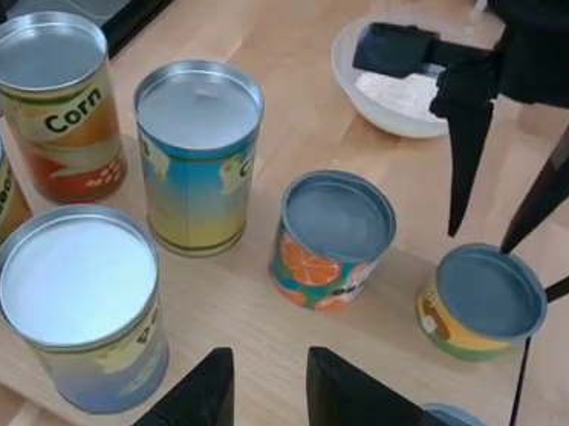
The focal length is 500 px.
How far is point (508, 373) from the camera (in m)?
0.30
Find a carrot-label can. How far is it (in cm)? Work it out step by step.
Pixel: (481, 303)
Opposite edges: (438, 345), (522, 262)
Size in pixels = √((522 − 438)² + (345 − 262)²) = 118 px
Physical size ≈ 7.0 cm
Depth = focal length × physical size / size in pixels = 500 × 7.0 / 118 = 29.7 cm
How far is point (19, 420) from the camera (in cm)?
31.3
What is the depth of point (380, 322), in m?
0.32
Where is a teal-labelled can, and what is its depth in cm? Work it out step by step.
Pixel: (337, 226)
Opposite edges: (319, 311), (348, 173)
Size in pixels = √((348 − 319)² + (311 − 173)²) = 141 px
Physical size ≈ 8.6 cm
Depth = focal length × physical size / size in pixels = 500 × 8.6 / 141 = 30.5 cm
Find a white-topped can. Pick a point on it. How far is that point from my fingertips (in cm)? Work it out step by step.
Where the fingertips would meet: at (267, 366), depth ≈ 11.0 cm
White-topped can: at (75, 267), depth ≈ 20.6 cm
Ahead = object depth − fingertip depth = 20.6 − 11.0 = 9.6 cm
Right of the fingertips ≈ -7.1 cm
Down from the fingertips ≈ -2.4 cm
Distance = √(ahead² + right² + down²) = √(9.6² + (-7.1)² + (-2.4)²) = 12.2 cm
